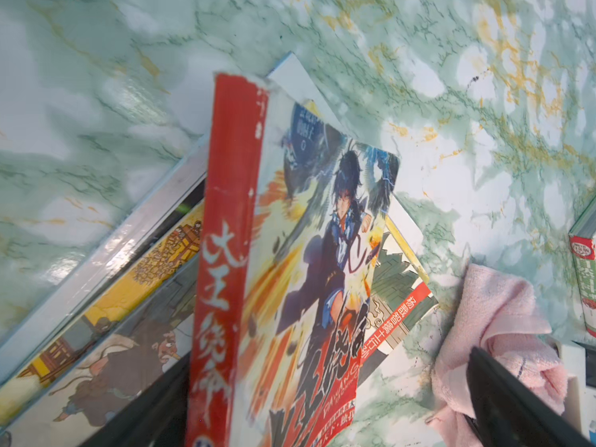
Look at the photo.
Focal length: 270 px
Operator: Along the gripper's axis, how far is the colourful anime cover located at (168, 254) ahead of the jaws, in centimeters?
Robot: 7.0 cm.
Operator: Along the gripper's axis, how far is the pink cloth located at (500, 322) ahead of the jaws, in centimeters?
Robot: 13.1 cm.
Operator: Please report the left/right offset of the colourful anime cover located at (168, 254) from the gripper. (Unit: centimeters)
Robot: 9.8 cm to the left.
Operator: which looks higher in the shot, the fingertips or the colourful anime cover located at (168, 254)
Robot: The colourful anime cover located at (168, 254).
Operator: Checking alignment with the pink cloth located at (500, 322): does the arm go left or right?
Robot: Right.
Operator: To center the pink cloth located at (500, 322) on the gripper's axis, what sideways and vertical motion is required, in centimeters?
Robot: 17.0 cm to the right, 12.8 cm down.
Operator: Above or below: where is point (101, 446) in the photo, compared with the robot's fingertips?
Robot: Below.
